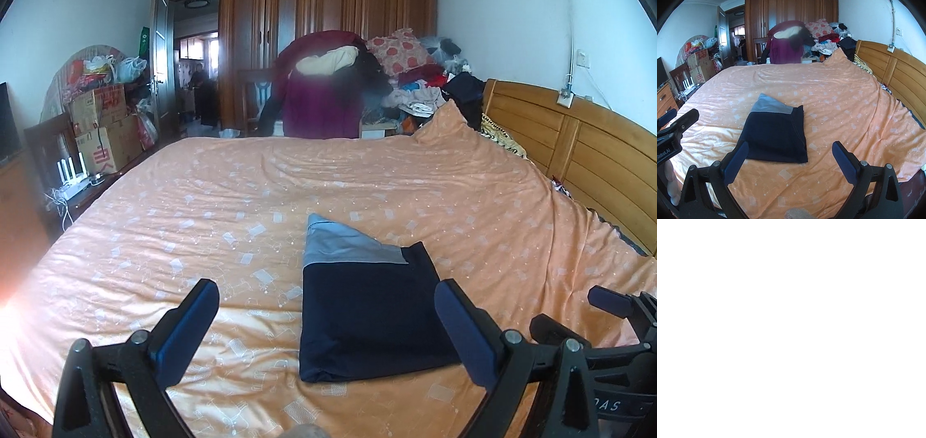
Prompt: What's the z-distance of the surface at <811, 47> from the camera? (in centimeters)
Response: ~135.2 cm

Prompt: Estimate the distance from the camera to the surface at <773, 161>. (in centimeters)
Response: ~31.1 cm

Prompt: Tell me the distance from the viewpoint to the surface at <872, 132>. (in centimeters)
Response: ~38.2 cm

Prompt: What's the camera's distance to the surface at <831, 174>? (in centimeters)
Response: ~27.8 cm

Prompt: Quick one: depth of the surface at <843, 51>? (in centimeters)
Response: ~104.7 cm

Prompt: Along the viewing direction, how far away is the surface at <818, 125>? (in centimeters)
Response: ~45.2 cm

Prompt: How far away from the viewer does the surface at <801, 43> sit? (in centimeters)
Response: ~129.1 cm

